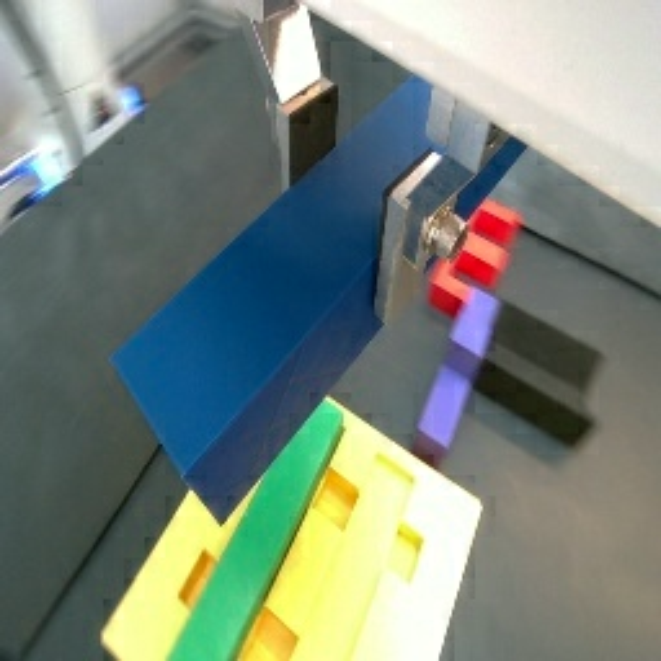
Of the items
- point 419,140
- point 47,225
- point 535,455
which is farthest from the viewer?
point 535,455

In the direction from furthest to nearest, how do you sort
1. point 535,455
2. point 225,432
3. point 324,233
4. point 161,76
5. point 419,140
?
1. point 161,76
2. point 535,455
3. point 419,140
4. point 324,233
5. point 225,432

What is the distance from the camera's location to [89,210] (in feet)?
1.289

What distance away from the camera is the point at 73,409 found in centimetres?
37.9

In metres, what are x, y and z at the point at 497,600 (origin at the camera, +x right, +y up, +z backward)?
(0.162, -0.186, -0.373)

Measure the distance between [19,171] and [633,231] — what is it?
32.87 inches

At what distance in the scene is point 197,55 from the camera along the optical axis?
0.831 metres

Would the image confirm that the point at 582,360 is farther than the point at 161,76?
No

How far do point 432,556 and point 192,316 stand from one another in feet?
0.940

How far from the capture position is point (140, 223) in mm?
426

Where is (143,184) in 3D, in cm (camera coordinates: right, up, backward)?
(-19.1, 11.9, -42.9)

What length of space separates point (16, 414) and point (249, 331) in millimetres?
332

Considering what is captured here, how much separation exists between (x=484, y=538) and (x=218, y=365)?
363 millimetres

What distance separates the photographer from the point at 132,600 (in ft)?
1.052

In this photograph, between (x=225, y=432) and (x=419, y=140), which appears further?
(x=419, y=140)

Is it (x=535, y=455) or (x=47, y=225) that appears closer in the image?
(x=47, y=225)

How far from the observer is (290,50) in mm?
139

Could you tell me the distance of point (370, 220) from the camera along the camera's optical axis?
15.2cm

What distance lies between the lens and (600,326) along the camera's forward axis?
514mm

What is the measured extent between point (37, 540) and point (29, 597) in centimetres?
3.6

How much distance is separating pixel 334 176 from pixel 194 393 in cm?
8.4

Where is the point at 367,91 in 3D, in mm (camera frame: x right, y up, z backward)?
(74, 296, -656)

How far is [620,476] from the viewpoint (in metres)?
0.426
